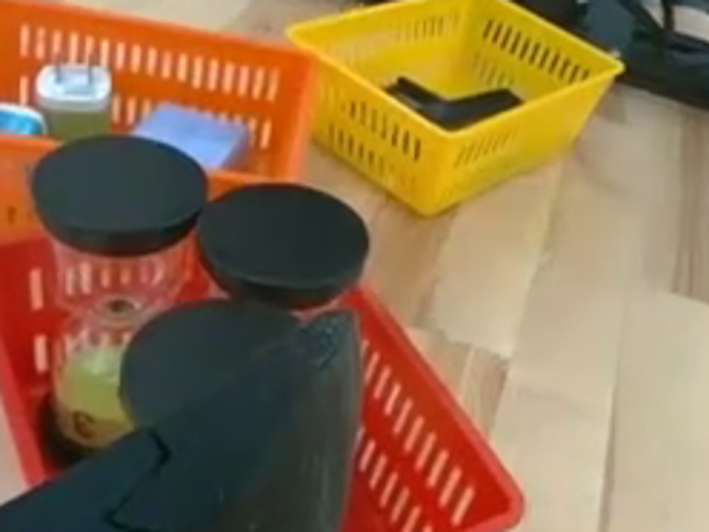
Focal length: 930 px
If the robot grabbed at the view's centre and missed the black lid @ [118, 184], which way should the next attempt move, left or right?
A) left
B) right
A
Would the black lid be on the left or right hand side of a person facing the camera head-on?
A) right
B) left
A
